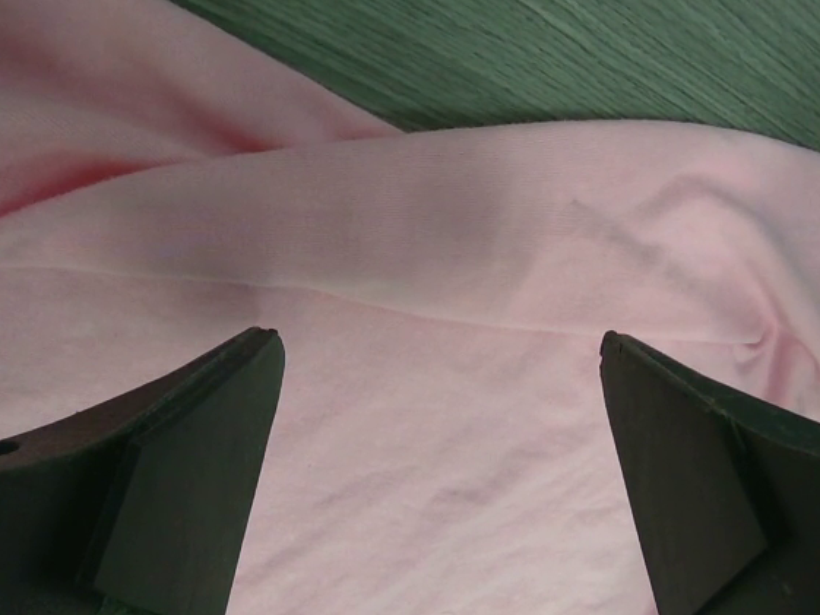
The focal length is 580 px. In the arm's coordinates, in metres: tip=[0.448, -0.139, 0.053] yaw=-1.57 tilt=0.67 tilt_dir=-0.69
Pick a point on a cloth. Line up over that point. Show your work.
Cloth: at (183, 195)
Spot straight below the gripper: (393, 297)
Error right in the picture ≈ -0.053 m
Error up in the picture ≈ 0.039 m
Picture right, in the arm's axes = (cos(yaw), sin(yaw)) = (cos(-1.57), sin(-1.57)) = (0.001, -1.000)
Picture up, in the arm's axes = (-sin(yaw), cos(yaw)) = (1.000, 0.001)
Move = error right · picture right + error up · picture up = -0.053 · (0.001, -1.000) + 0.039 · (1.000, 0.001) = (0.039, 0.053) m
Target = tip + move = (0.448, -0.139) + (0.039, 0.053) = (0.487, -0.086) m
Length of the move = √(0.039² + 0.053²) = 0.066 m
Already lined up (within 0.02 m)? 0.066 ≥ 0.02, so no
